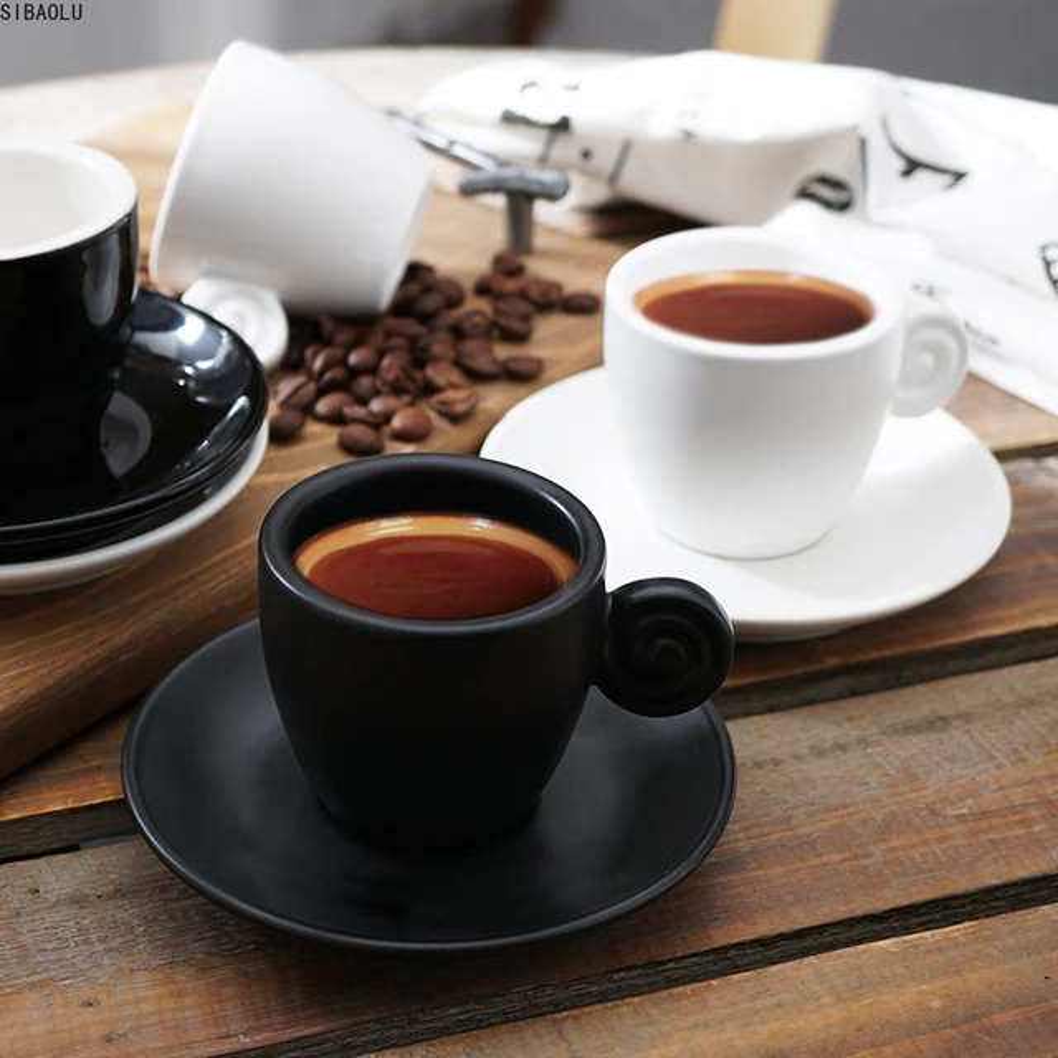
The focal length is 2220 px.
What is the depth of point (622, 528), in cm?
53.4
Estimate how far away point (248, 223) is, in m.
0.621
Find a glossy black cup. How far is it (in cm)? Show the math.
Pixel: (465, 678)
Endpoints: (271, 673), (733, 638)
Apparent span = sqrt((733 - 271)^2 + (673 - 638)^2) = 463 px
Real span ≈ 8.4 cm
Distance from the camera = focal length * real span / apparent span = 2220 * 8.4 / 463 = 40.3 cm
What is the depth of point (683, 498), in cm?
51.9
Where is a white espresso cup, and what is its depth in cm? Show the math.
Pixel: (766, 400)
Endpoints: (620, 437), (964, 334)
Apparent span = sqrt((964 - 620)^2 + (437 - 334)^2) = 359 px
Real span ≈ 8.2 cm
Distance from the camera = focal length * real span / apparent span = 2220 * 8.2 / 359 = 50.7 cm
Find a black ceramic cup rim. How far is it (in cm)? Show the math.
Pixel: (432, 463)
Endpoints: (263, 529), (604, 546)
Apparent span = sqrt((604 - 263)^2 + (546 - 529)^2) = 341 px
Real span ≈ 6.2 cm
Distance from the camera = focal length * real span / apparent span = 2220 * 6.2 / 341 = 40.4 cm
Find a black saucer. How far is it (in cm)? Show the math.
Pixel: (415, 900)
Endpoints: (128, 795), (708, 845)
Apparent span = sqrt((708 - 128)^2 + (845 - 795)^2) = 582 px
Real span ≈ 10.9 cm
Distance from the camera = focal length * real span / apparent span = 2220 * 10.9 / 582 = 41.6 cm
